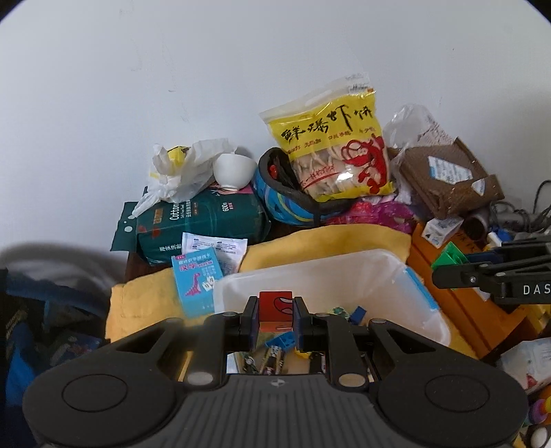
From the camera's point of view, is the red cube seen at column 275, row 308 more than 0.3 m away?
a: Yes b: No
b: No
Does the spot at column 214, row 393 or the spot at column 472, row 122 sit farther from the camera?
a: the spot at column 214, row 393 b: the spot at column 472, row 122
b: the spot at column 472, row 122
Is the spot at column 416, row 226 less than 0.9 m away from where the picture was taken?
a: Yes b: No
a: Yes
